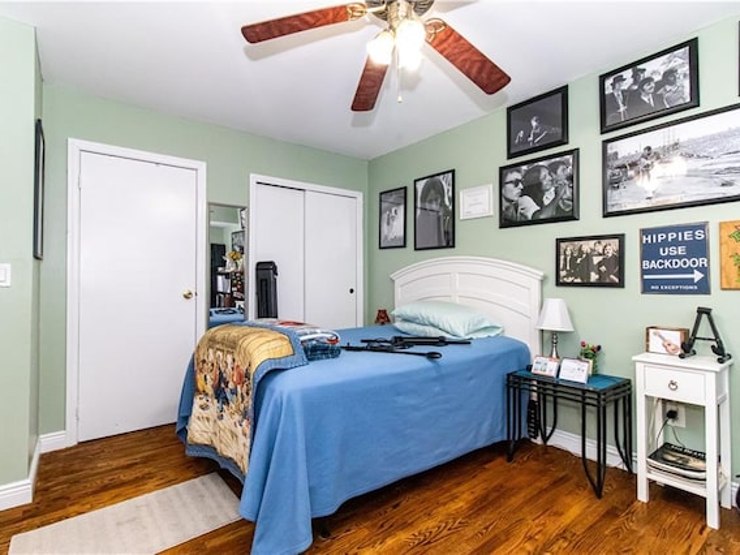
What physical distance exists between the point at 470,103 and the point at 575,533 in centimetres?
272

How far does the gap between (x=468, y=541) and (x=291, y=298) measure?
257 centimetres

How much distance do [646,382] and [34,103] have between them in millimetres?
3491

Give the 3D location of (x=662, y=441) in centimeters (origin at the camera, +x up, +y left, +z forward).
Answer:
(-92, -164, 228)

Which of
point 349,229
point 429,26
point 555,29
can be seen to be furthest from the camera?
point 349,229

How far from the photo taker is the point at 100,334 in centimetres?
279

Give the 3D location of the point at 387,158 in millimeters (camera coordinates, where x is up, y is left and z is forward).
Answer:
(1253, -178, 4138)

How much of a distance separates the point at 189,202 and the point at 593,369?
10.4 feet

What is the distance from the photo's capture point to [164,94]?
2.77 m

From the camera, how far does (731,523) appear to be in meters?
1.88

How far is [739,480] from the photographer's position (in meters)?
2.03

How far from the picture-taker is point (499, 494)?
6.92ft

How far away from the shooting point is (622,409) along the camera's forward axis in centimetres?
242

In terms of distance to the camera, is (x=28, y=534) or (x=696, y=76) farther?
(x=696, y=76)

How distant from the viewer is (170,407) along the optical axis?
3.08m

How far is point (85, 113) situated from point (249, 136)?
4.04 ft

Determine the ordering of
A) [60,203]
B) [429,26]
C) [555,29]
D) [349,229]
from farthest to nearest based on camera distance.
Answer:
[349,229], [60,203], [555,29], [429,26]

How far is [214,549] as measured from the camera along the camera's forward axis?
64.0 inches

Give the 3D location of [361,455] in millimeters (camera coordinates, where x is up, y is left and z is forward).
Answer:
(-819, 42, 1809)

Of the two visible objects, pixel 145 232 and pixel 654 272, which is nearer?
pixel 654 272

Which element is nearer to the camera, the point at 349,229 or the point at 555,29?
the point at 555,29

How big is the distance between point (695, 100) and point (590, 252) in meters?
0.94

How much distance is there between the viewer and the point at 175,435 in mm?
2842
